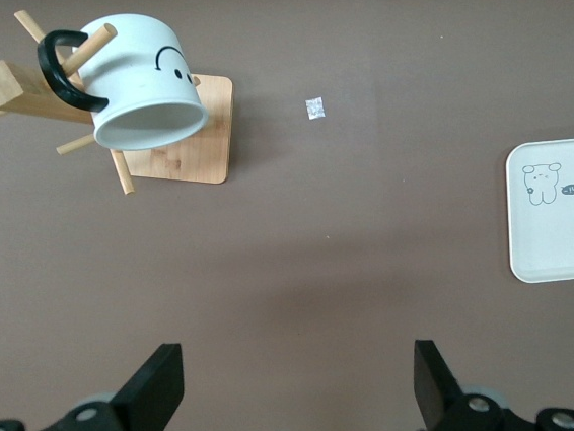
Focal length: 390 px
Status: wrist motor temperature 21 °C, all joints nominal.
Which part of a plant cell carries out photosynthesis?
The chloroplast

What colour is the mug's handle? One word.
Black

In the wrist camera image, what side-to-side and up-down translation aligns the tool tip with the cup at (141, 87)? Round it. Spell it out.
Thirteen centimetres left and fourteen centimetres up

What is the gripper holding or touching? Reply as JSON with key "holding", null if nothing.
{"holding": null}

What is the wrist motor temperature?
The wrist motor temperature is 21 °C.

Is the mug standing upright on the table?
No, it's hanging on a rack.

